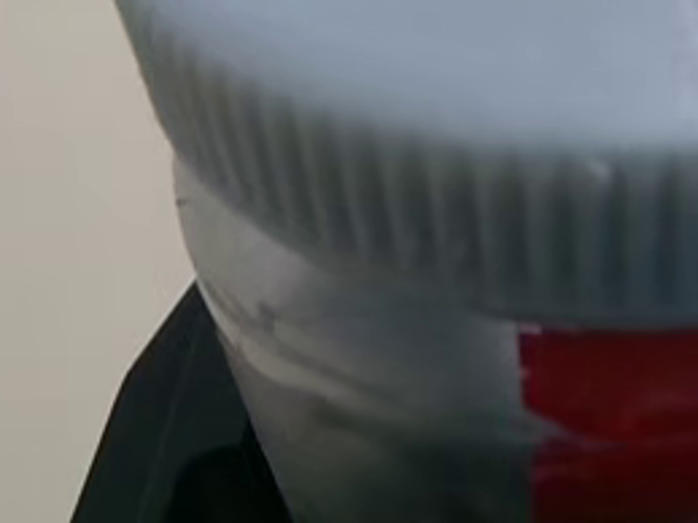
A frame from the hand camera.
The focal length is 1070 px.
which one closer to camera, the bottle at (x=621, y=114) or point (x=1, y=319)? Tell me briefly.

the bottle at (x=621, y=114)

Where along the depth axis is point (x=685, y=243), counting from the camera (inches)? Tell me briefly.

Its depth is about 2 in.

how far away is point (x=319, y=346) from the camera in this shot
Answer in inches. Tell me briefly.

The camera is 3 in from point (x=319, y=346).

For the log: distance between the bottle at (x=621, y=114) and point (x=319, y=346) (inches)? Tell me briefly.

It's about 1 in.

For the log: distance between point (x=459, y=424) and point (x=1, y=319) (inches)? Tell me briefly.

8 in

